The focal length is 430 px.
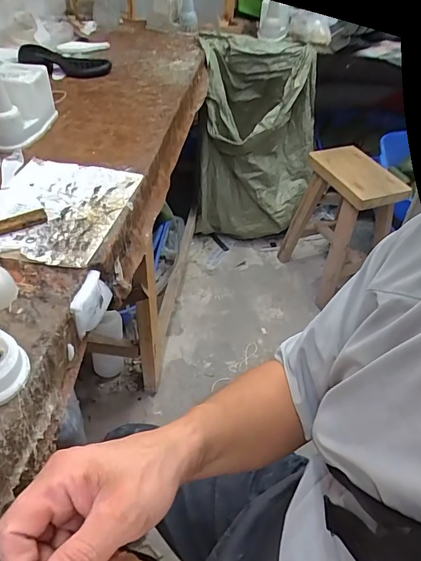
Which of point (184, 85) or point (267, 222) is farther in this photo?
point (267, 222)

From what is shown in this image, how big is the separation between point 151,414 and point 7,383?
2.574 feet

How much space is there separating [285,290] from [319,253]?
0.964 ft

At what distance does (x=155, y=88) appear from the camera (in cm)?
112.5

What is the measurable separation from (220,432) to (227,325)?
113.7cm

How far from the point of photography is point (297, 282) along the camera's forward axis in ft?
5.30

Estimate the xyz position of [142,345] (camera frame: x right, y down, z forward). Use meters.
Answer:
(-0.173, 0.166, 1.089)

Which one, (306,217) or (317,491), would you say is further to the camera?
(306,217)

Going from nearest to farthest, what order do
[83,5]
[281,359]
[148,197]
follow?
[281,359]
[148,197]
[83,5]

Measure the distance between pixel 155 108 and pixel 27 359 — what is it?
2.499ft

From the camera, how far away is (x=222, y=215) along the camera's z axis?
1.68 meters

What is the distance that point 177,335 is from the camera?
1419mm

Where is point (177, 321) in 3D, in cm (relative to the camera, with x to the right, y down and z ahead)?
(-11.1, 13.8, 146.1)

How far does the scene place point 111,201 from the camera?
76.7cm

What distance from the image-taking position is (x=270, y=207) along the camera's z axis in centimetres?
163.3

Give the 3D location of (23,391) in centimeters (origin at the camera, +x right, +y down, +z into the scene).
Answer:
(-21.6, 12.8, 49.7)

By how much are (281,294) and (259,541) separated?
1.13m

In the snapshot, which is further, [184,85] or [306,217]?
[306,217]

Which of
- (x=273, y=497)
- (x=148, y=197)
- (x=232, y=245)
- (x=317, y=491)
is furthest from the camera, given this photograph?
(x=232, y=245)

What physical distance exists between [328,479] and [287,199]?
138.2 centimetres

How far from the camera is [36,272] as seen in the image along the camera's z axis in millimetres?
638

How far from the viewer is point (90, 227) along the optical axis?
0.71m

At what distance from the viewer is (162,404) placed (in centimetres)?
123.7
